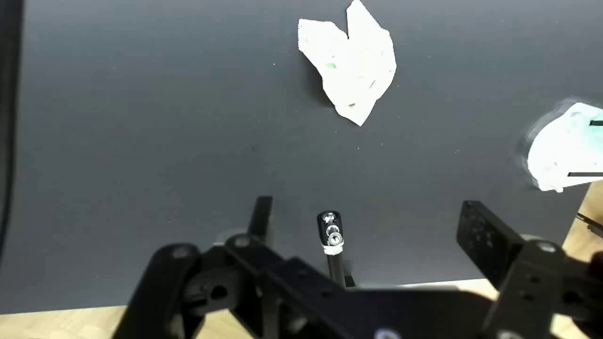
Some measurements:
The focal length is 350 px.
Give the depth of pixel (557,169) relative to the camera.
72.5 cm
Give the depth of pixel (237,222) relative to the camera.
66.5 cm
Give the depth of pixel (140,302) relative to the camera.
8.7 cm
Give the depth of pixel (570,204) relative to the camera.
80.4 cm
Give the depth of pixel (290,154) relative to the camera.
62.5 cm
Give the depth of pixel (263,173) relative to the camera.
63.2 cm
